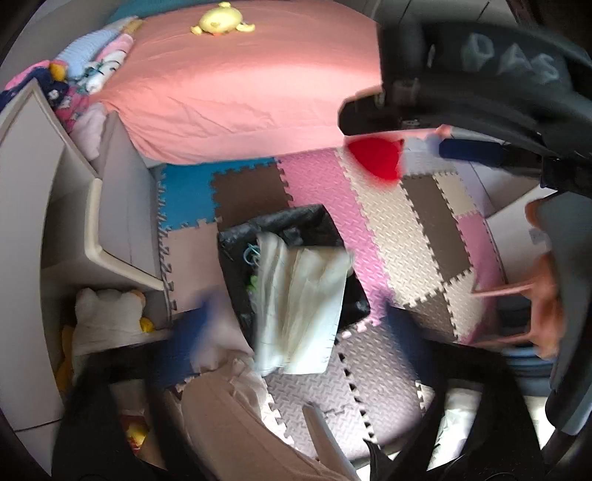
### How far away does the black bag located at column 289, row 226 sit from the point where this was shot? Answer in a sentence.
The black bag located at column 289, row 226 lies at roughly 27.7 in from the camera.

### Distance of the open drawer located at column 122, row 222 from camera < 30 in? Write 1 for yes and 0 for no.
1

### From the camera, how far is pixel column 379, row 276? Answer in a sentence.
The estimated depth of pixel column 379, row 276 from the camera is 33.5 in.

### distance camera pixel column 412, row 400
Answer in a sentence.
From the viewpoint of this photo, pixel column 412, row 400 is 26.6 in away.

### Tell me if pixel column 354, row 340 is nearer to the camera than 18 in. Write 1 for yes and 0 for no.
0

